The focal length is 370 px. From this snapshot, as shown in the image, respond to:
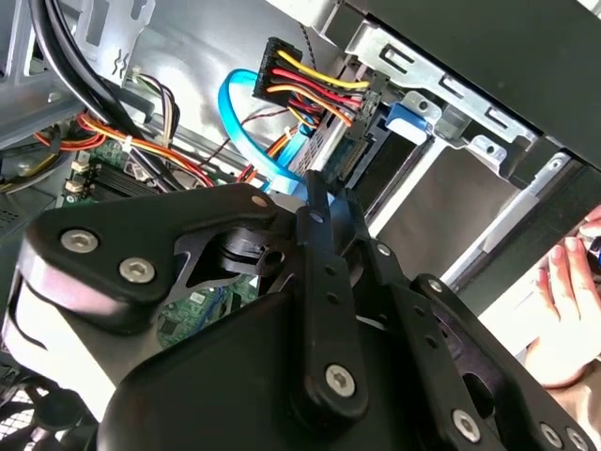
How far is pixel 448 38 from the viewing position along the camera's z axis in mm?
120

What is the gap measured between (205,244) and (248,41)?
0.225 meters

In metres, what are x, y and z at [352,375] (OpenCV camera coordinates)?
(0.010, 0.027, 0.067)

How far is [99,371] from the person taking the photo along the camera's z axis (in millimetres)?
63

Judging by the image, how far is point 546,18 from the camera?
117 mm

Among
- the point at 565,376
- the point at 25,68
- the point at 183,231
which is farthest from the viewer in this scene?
the point at 565,376

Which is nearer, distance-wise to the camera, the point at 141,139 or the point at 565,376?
the point at 141,139

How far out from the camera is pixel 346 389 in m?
0.064

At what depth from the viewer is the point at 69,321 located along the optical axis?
0.219ft

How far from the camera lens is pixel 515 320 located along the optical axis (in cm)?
41.6

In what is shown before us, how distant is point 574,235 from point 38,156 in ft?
1.593

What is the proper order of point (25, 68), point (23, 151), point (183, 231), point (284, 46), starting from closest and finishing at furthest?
point (183, 231) < point (284, 46) < point (25, 68) < point (23, 151)

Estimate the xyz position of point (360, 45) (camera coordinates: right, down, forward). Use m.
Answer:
(0.020, -0.060, 0.125)

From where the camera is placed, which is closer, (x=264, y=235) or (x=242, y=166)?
(x=264, y=235)

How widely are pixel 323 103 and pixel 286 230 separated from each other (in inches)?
2.03

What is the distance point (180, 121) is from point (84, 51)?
9.0cm

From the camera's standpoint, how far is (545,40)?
12.0 centimetres

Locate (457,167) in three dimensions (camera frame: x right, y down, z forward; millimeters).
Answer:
(102, -36, 239)

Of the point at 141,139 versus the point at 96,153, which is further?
the point at 96,153

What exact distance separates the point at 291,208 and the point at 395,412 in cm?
7.1

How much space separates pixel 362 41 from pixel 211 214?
7.8 cm

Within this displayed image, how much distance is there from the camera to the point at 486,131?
0.150 meters

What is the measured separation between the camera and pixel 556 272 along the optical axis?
1.171 feet
